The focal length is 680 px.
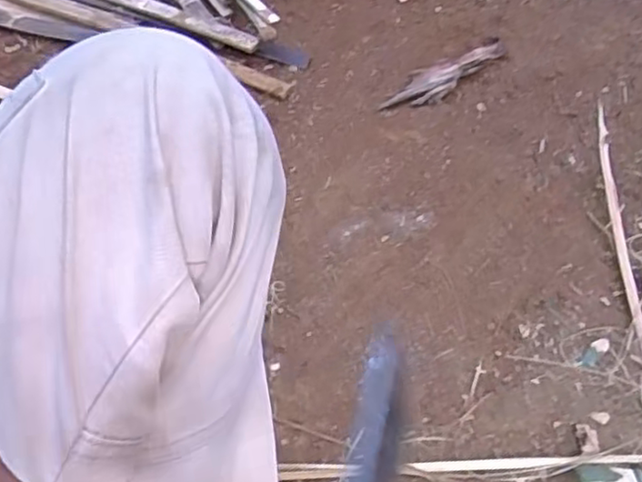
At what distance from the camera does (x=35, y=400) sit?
26.8cm

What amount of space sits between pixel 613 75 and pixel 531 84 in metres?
0.099

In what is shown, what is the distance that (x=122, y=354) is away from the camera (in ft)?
0.904

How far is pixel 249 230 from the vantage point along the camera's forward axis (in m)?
0.327

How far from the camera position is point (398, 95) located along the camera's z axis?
851 millimetres

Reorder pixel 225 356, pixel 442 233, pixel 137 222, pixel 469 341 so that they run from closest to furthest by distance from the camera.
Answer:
pixel 137 222 < pixel 225 356 < pixel 469 341 < pixel 442 233

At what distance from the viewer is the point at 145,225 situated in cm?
27.2

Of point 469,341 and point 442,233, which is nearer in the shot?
point 469,341

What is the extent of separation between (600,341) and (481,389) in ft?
0.396

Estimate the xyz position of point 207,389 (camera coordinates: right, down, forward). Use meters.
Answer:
(-0.055, 0.072, 0.331)

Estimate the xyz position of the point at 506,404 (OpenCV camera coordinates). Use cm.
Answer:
(16.2, 14.3, 59.7)

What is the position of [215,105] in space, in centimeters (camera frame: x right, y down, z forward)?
(-4.6, -5.9, 29.8)

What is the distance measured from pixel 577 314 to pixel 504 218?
0.128 meters

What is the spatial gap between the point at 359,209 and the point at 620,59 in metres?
0.390

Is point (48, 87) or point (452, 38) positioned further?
point (452, 38)

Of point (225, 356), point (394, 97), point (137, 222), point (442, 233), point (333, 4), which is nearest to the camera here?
point (137, 222)

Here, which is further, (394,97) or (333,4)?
(333,4)

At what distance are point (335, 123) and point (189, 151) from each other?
577 mm

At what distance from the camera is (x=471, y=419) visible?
0.587 meters

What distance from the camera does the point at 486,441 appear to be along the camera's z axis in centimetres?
57.7

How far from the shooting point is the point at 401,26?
0.961 metres

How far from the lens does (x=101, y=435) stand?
28.1 cm

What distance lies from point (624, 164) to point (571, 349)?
0.246 meters
